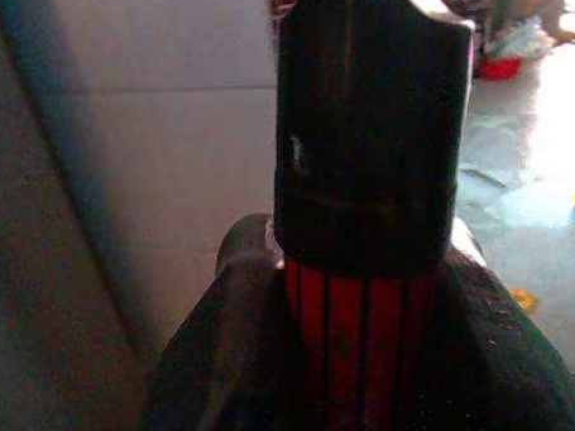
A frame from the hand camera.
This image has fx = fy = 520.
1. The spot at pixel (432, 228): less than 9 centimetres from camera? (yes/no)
yes
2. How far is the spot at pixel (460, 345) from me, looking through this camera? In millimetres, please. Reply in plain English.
The distance from the camera to the spot at pixel (460, 345) is 62 millimetres.
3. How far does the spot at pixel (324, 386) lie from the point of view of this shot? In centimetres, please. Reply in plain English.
Looking through the camera, the spot at pixel (324, 386) is about 7.1 centimetres away.
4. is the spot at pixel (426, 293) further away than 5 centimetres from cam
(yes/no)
yes
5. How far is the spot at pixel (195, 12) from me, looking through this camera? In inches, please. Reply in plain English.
Seen from the camera, the spot at pixel (195, 12) lies at a depth of 21.2 inches.
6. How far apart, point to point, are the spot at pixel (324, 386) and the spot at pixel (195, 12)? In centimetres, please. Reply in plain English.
Measured point to point, the spot at pixel (324, 386) and the spot at pixel (195, 12) are 53.4 centimetres apart.
